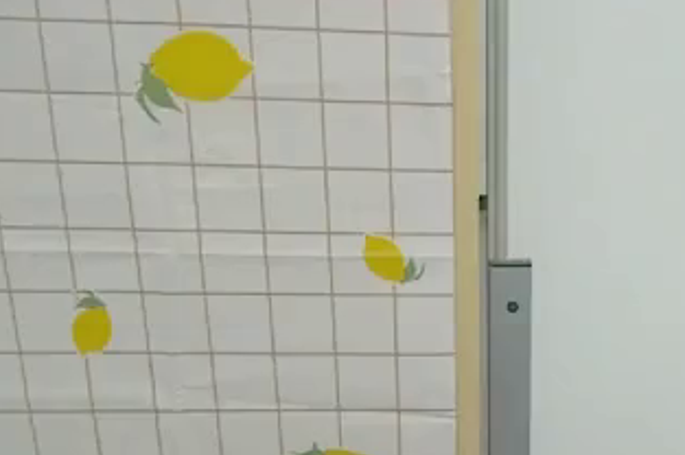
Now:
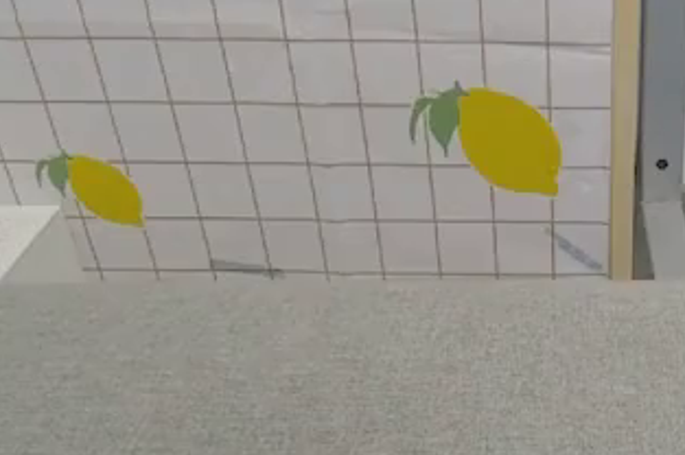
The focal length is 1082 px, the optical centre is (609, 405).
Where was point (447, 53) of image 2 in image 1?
[306, 420]
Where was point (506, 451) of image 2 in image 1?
out of view
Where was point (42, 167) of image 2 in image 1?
out of view
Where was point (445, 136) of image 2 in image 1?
out of view
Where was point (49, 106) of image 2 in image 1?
out of view
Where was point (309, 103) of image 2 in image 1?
out of view
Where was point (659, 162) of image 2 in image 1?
out of view
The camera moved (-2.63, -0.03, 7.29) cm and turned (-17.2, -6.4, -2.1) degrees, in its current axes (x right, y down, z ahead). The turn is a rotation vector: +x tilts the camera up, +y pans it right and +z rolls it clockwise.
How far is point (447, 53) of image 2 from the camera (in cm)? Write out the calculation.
In image 1: (306, 420)
Lens distortion: small
Corrected for the turn = (306, 420) rotated by (17.2, 6.4, 2.1) degrees = (429, 81)
Parallax in y = 81 - 53 = 28 px
Pixels from centre = 81 - 405 = -324 px
Depth = (focal length · move down - pixels from centre · move ahead) / parallax = (1082 · (-0.03) - (-324) · 7.29) / 28 = (-32.46 - (-2361.96)) / 28 = 2329.5 / 28 = 83.2 cm
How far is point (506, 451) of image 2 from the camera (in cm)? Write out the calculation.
In image 1: out of view, so can't triangulate
Estimated depth ≈ 31.1 cm
